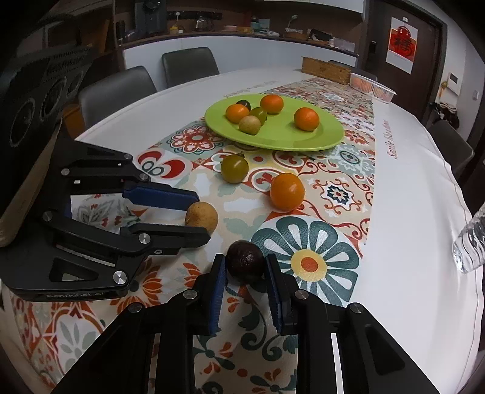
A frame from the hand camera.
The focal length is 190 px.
Q1. Farther one, the tan round fruit at pixel (201,217) or the green plate?
A1. the green plate

Q2. the green tomato how wide
A2. 27 mm

Q3. Do you think the green tomato or the wooden box is closer to the camera?
A3. the green tomato

Q4. How wide must the gripper open to fit around the dark purple fruit at pixel (245,261)?
A4. 24 mm

Q5. Distance of the green tomato at pixel (234,168) relative to the green plate at pixel (321,139)?
A5. 136 mm

